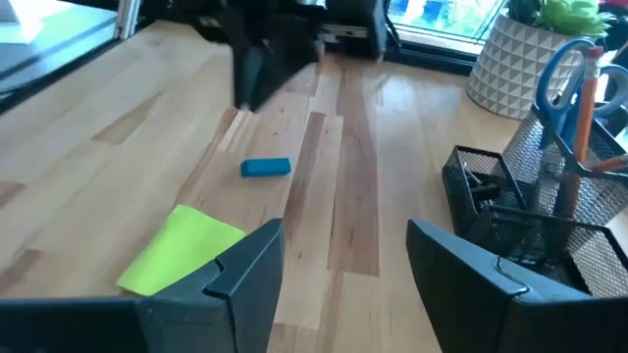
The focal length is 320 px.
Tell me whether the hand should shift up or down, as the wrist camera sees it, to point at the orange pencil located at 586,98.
Up.

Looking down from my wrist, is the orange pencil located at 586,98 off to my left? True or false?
False.

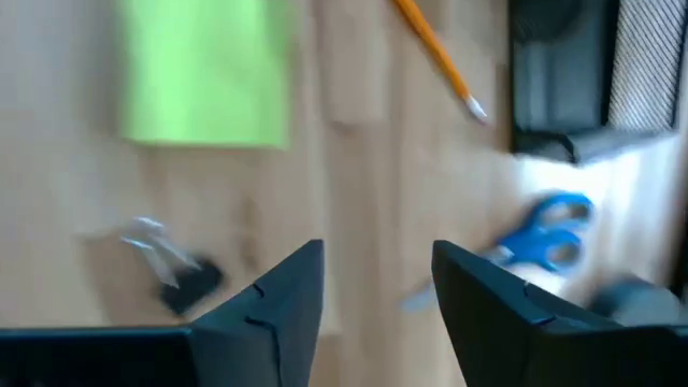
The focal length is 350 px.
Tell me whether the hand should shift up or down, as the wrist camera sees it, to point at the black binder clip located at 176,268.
Down.

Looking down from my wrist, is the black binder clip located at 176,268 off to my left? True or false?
True.

